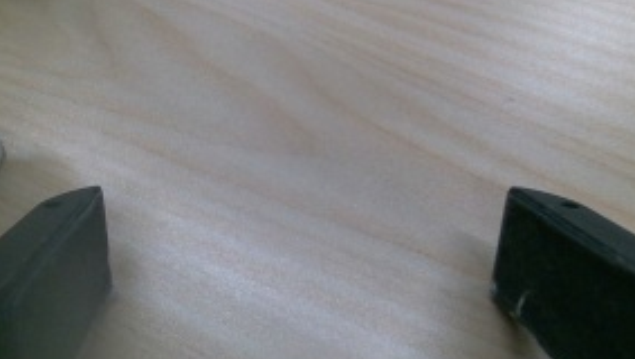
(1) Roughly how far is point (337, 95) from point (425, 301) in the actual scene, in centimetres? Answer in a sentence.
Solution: The straight-line distance between point (337, 95) and point (425, 301) is 5.5cm.
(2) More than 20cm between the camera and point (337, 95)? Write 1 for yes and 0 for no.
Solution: 0
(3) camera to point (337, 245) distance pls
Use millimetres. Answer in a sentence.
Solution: Point (337, 245) lies at roughly 106mm from the camera.
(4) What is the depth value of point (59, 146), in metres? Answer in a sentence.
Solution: In this image, the depth of point (59, 146) is roughly 0.111m.
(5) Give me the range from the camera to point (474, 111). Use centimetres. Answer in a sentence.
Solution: The depth of point (474, 111) is 12.8cm.
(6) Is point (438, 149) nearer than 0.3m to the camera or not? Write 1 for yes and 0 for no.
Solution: 1
